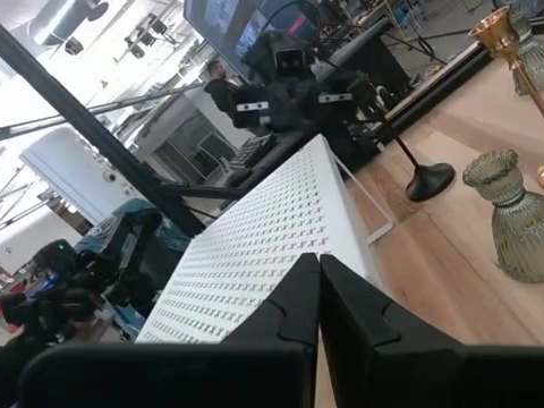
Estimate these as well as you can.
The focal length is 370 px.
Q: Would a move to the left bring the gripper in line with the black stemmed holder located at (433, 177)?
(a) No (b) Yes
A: a
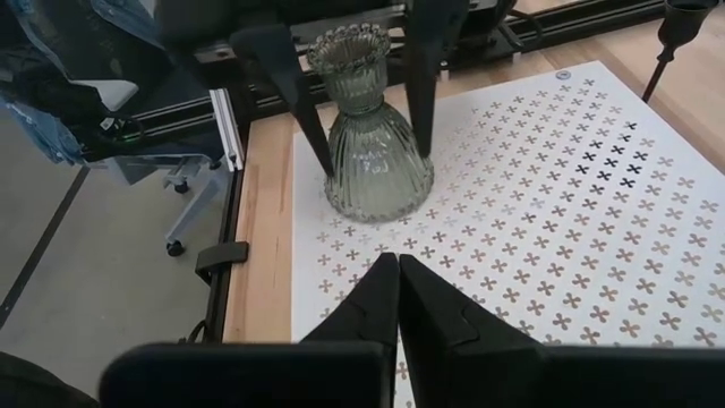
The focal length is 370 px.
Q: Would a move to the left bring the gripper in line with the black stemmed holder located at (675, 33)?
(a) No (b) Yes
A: a
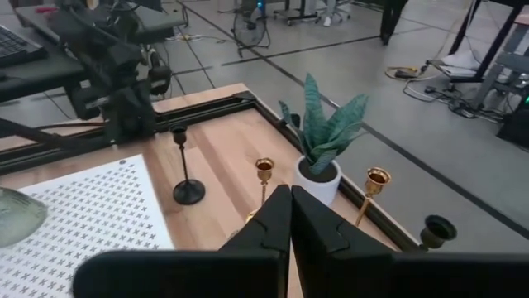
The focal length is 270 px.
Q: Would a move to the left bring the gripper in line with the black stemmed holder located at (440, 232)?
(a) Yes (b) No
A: b
